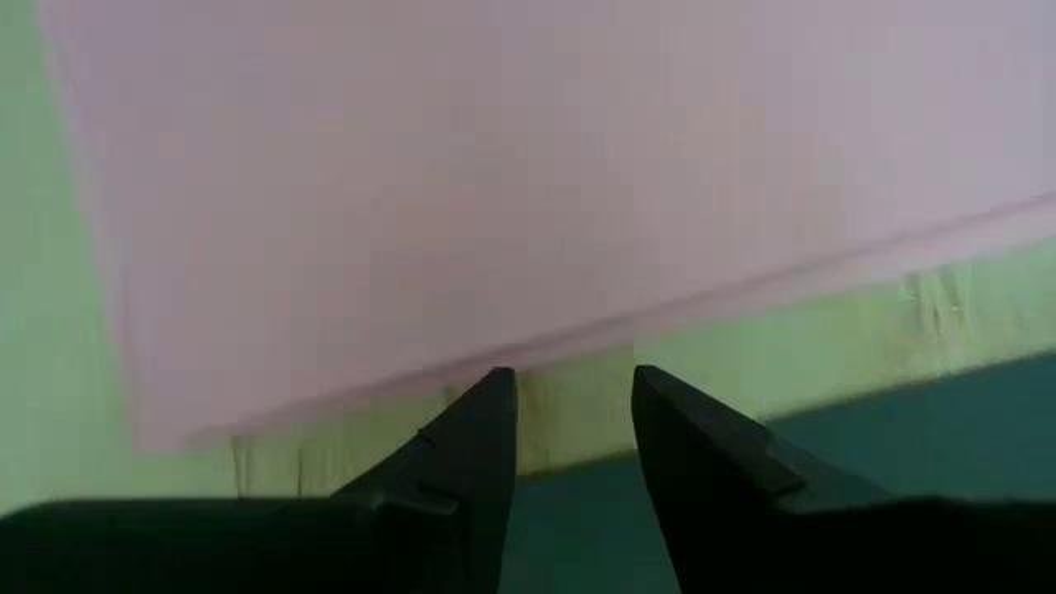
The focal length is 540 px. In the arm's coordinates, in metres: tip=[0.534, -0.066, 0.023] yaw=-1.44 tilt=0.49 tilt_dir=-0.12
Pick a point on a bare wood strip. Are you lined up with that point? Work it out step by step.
Bare wood strip: at (576, 396)
Spot straight below the gripper: (571, 392)
Offset right in the picture ≈ 0.002 m
Offset up in the picture ≈ -0.001 m
Picture right, in the arm's axes = (cos(yaw), sin(yaw)) = (cos(-1.44), sin(-1.44)) = (0.130, -0.991)
Picture up, in the arm's axes = (-sin(yaw), cos(yaw)) = (0.991, 0.130)
Move = offset right × picture right + offset up × picture up = 0.002 × (0.130, -0.991) + (-0.001) × (0.991, 0.130) = (-0.001, -0.002) m
Goal = tip + move = (0.534, -0.066) + (-0.001, -0.002) = (0.533, -0.068) m
Distance to move = √((-0.001)² + (-0.002)²) = 0.002 m
Lined up (within 0.02 m)? 0.002 < 0.02, so yes
